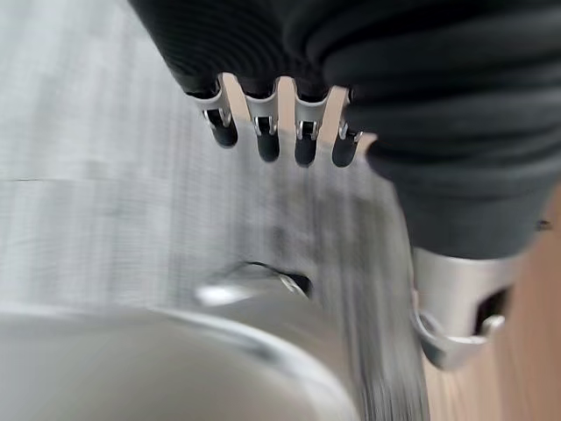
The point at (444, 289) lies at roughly 3 inches from the camera.
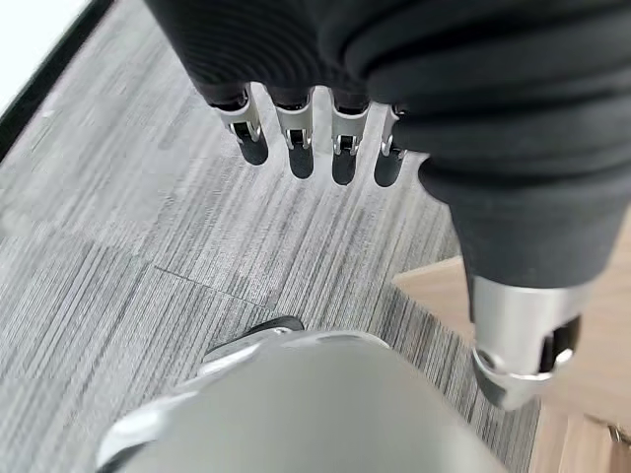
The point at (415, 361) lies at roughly 24 inches from the camera.
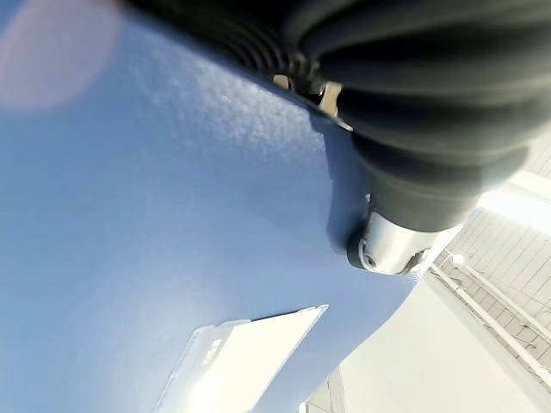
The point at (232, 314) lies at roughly 5 inches from the camera.
